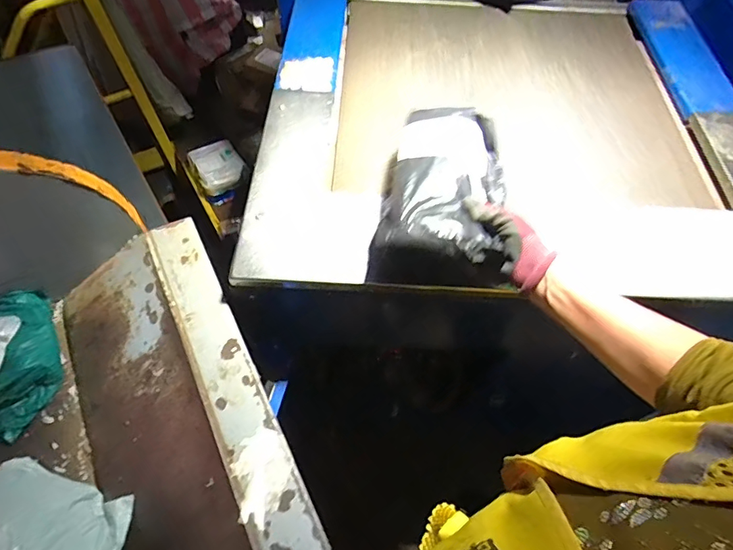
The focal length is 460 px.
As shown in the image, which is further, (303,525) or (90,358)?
(90,358)

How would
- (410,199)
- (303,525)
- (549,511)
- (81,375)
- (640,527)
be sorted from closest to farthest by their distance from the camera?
(640,527) → (549,511) → (303,525) → (410,199) → (81,375)

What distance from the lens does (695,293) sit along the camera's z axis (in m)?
0.75

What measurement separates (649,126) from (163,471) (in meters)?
0.96

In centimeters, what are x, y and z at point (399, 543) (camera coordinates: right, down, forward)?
(8.6, 70.8, 120.7)

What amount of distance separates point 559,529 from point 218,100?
6.980 feet

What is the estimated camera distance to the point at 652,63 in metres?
0.97

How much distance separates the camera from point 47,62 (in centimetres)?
120.7

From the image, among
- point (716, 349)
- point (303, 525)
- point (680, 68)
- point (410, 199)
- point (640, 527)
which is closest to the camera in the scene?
point (640, 527)

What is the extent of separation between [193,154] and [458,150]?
1.50 m

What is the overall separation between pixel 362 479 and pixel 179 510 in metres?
0.82

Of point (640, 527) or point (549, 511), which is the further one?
point (549, 511)

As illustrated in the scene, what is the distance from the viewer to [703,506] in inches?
9.38

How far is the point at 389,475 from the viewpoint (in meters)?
1.23

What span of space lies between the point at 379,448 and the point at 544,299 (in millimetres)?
865

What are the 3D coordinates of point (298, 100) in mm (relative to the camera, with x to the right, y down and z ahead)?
(-118, -303, 795)

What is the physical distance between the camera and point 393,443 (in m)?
1.23

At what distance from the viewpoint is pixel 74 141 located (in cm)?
137.2

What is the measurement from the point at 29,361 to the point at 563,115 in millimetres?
1032

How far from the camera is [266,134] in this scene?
0.75 m

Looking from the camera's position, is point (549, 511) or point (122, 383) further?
point (122, 383)

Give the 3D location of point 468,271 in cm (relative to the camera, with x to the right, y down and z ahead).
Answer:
(12.1, -0.4, 54.5)

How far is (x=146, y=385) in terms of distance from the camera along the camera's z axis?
589mm
